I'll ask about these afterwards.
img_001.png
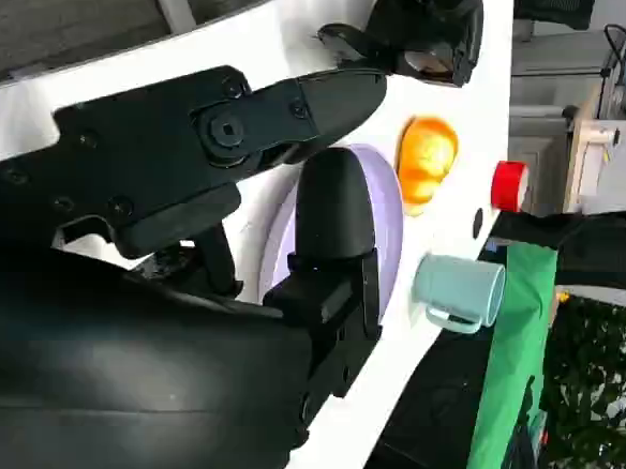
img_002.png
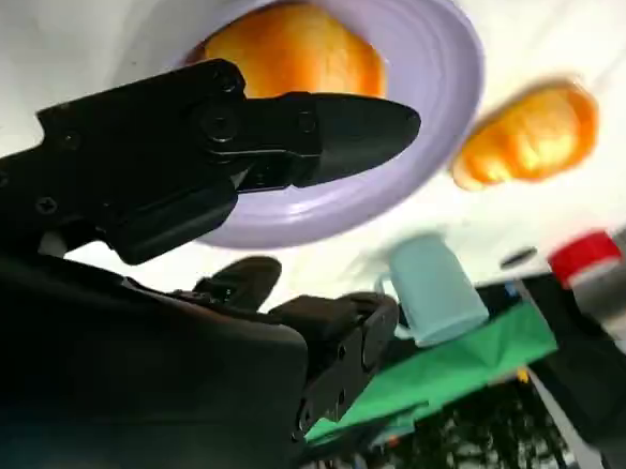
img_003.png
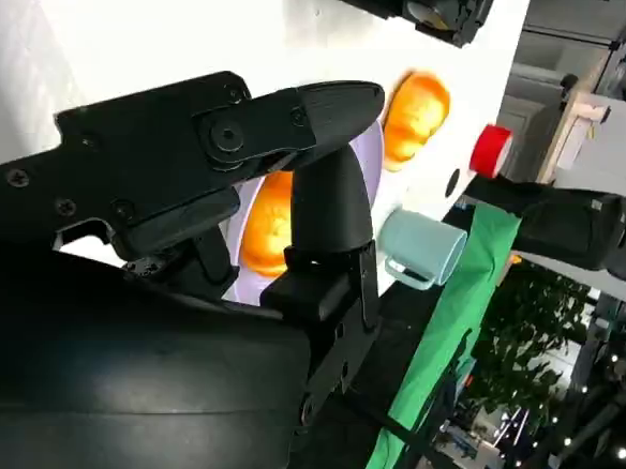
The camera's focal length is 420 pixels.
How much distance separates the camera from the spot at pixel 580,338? 4.262 meters
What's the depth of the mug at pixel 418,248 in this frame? 0.536 meters
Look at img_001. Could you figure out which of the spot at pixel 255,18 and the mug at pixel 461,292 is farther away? The mug at pixel 461,292
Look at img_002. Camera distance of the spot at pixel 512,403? 4.206 meters
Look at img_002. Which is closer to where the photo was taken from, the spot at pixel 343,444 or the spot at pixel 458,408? The spot at pixel 343,444
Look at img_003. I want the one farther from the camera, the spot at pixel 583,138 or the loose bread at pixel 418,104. The spot at pixel 583,138
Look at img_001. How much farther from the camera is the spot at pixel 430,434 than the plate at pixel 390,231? 0.404 meters
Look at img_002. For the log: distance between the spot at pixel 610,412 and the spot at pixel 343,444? 0.733 meters
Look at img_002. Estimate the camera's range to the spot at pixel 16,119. 0.187 meters
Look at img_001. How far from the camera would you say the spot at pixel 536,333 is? 1.043 meters
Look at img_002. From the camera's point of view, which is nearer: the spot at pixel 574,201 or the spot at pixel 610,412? The spot at pixel 574,201
